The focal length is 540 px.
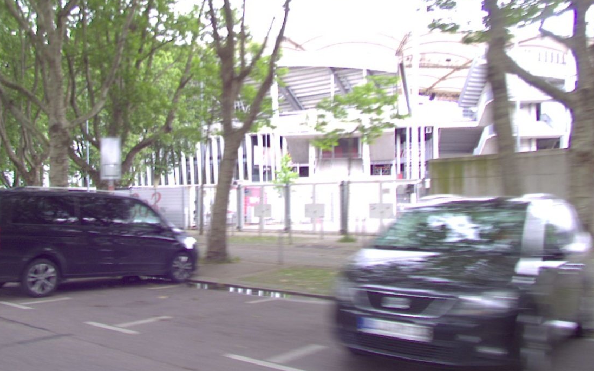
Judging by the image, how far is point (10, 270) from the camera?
8.24 meters

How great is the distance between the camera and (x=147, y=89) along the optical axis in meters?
25.0

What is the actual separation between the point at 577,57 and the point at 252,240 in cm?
1229

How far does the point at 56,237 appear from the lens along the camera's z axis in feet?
29.7

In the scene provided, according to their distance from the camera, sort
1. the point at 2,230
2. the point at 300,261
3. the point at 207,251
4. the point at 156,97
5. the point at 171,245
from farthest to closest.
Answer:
the point at 156,97 > the point at 300,261 > the point at 207,251 > the point at 171,245 > the point at 2,230

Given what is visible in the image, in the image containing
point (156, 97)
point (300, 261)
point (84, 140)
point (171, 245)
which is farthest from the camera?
point (84, 140)

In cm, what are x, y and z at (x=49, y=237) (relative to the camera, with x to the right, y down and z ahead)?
(-434, 89, 898)

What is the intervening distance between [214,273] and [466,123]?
239 feet

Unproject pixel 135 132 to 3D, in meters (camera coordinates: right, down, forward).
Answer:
(-7.85, -2.50, 25.48)

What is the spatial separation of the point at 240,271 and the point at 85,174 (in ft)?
58.7

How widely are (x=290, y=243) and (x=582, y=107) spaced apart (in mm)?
9872

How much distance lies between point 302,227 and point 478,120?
58471 millimetres

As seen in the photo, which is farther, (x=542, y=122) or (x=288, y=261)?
(x=542, y=122)

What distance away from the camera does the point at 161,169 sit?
2990 inches

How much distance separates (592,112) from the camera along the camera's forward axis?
50.7 ft

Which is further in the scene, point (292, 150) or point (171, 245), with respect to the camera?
point (292, 150)

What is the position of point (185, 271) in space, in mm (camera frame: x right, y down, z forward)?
(-2478, 1863, 11755)

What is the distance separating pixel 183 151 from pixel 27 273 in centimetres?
6844

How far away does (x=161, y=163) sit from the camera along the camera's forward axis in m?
77.1

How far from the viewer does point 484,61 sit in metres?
9.86

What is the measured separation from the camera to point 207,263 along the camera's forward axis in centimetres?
1363

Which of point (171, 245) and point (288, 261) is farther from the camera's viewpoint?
point (288, 261)

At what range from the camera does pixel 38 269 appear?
8.72 m
